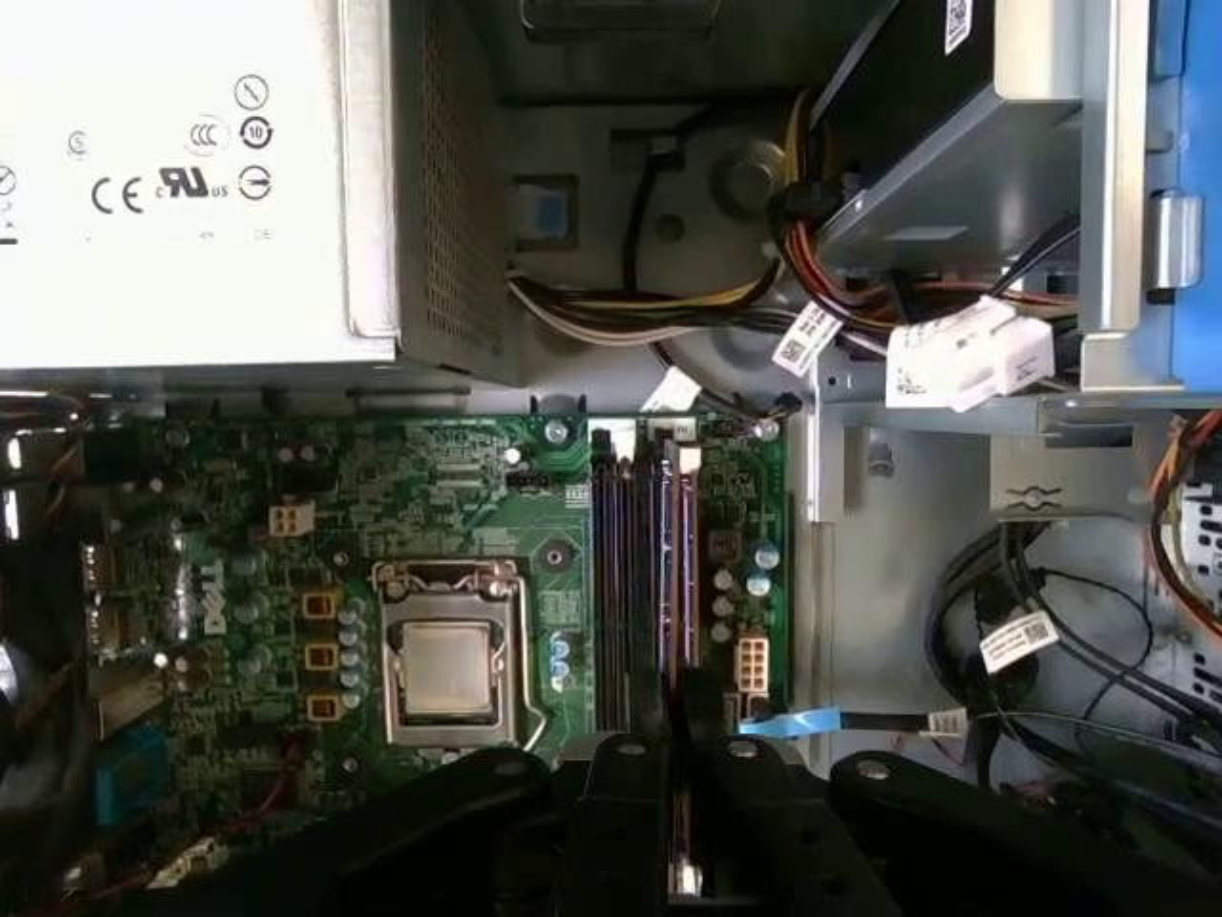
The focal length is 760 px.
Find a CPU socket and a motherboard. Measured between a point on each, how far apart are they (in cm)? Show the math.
CPU socket: at (455, 658), depth ≈ 26.1 cm
Motherboard: at (337, 606), depth ≈ 26.2 cm
Gap in the image plane ≈ 4.5 cm
Depth gap = 26.2 − 26.1 = 0.1 cm
Distance = √(gap in the image plane² + depth gap²) = √(4.5² + 0.1²) = 4.5 cm
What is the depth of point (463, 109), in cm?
17.3
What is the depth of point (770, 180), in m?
0.264
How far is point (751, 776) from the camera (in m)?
0.108
